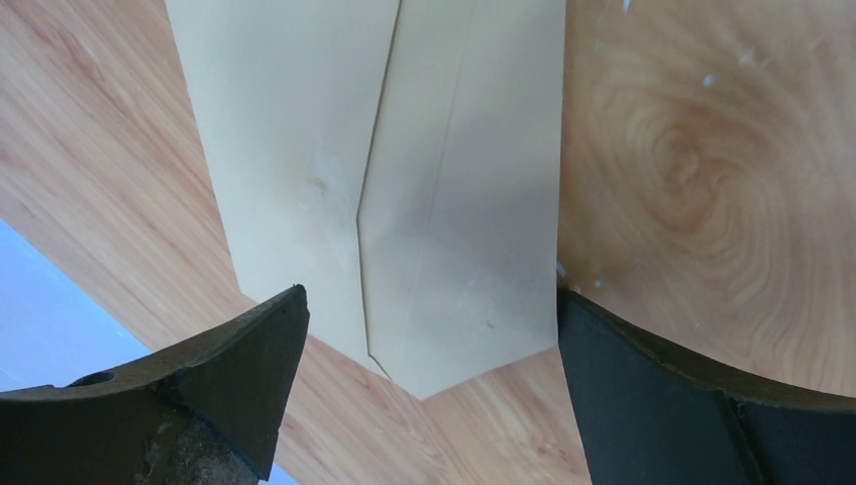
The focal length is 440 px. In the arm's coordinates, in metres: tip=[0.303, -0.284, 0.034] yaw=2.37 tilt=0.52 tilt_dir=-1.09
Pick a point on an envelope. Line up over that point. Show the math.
Envelope: pixel (379, 106)
Going straight down, the gripper lands at: (457, 262)
Gap right in the picture ≈ -0.030 m
Gap up in the picture ≈ 0.055 m
Picture right, in the arm's axes = (cos(yaw), sin(yaw)) = (cos(2.37), sin(2.37)) = (-0.717, 0.697)
Picture up, in the arm's axes = (-sin(yaw), cos(yaw)) = (-0.697, -0.717)
Move = gap right × picture right + gap up × picture up = -0.030 × (-0.717, 0.697) + 0.055 × (-0.697, -0.717) = (-0.017, -0.060) m
Goal = tip + move = (0.303, -0.284) + (-0.017, -0.060) = (0.286, -0.344) m
Length of the move = √((-0.017)² + (-0.060)²) = 0.062 m
Already lined up (within 0.02 m)? 0.062 ≥ 0.02, so no
